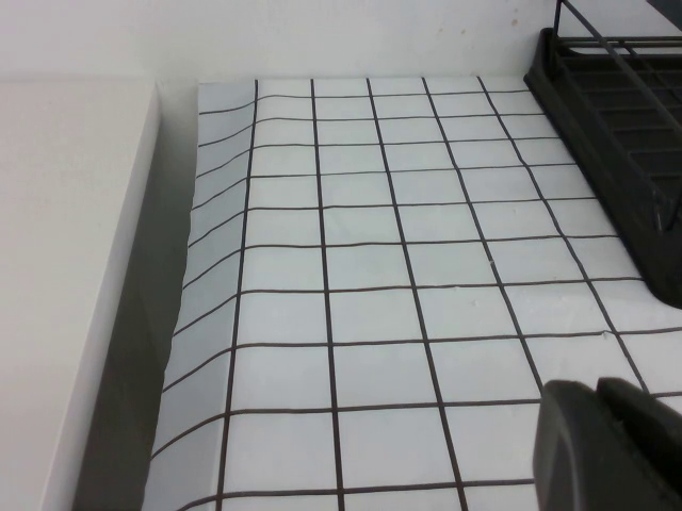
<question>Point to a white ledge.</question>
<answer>(x=64, y=267)</answer>
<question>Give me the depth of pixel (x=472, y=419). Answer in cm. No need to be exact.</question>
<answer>about 31 centimeters</answer>
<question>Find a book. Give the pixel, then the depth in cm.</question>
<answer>No book in view, so I can't say.</answer>
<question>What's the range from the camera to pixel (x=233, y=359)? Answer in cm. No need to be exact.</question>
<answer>about 34 centimeters</answer>
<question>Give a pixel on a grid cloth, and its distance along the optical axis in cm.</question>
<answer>(x=373, y=298), 37 centimeters</answer>
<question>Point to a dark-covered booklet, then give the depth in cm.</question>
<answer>I can't spot any dark-covered booklet.</answer>
